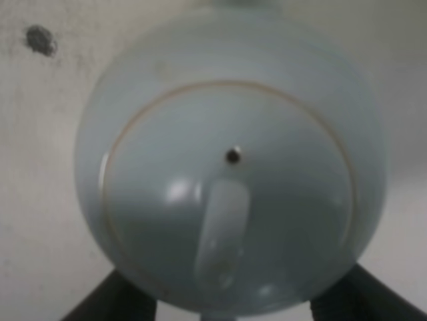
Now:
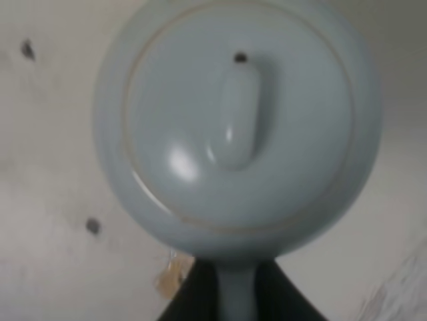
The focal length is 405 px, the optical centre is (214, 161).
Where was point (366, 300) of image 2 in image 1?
out of view
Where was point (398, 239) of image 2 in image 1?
out of view
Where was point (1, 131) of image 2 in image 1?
out of view
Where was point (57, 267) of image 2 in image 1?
[27, 147]
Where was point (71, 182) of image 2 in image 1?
out of view
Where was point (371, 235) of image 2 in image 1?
out of view
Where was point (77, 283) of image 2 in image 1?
[68, 163]
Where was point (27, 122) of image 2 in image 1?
out of view
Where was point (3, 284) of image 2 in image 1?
out of view
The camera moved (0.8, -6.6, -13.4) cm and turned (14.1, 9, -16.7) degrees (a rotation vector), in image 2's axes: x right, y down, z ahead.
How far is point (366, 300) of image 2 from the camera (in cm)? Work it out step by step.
In image 1: out of view, so can't triangulate
Depth by eye ≈ 29.3 cm
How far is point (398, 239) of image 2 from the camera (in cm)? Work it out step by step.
In image 1: out of view, so can't triangulate
Depth by eye ≈ 28.8 cm
